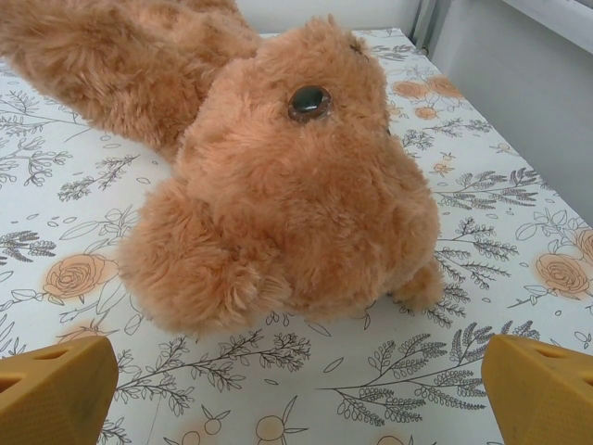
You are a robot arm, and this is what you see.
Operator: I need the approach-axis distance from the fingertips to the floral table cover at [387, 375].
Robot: 4 centimetres
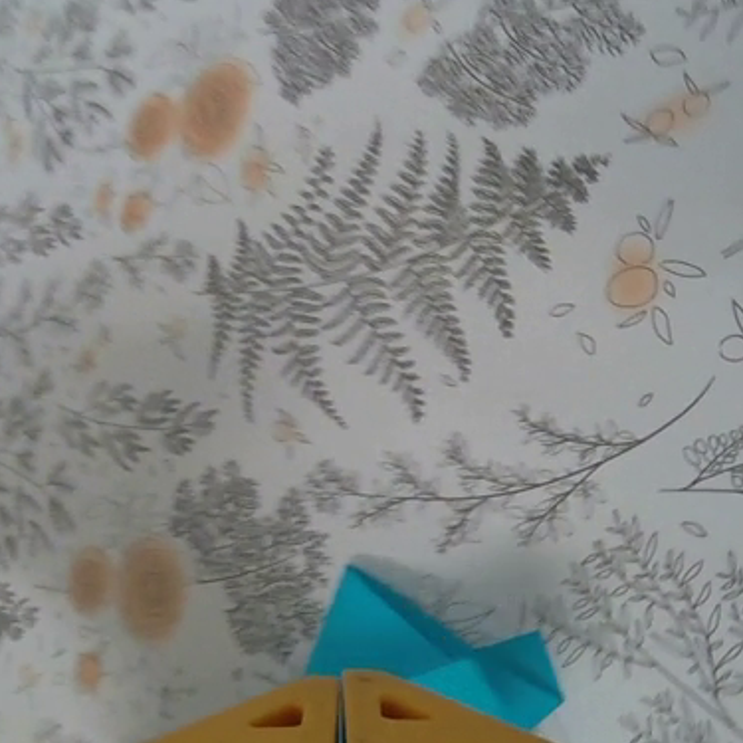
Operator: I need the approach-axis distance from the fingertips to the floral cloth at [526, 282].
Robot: 15 centimetres
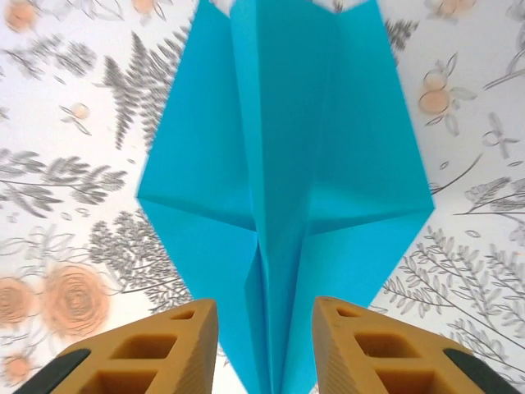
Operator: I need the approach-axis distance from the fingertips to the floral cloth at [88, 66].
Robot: 12 centimetres
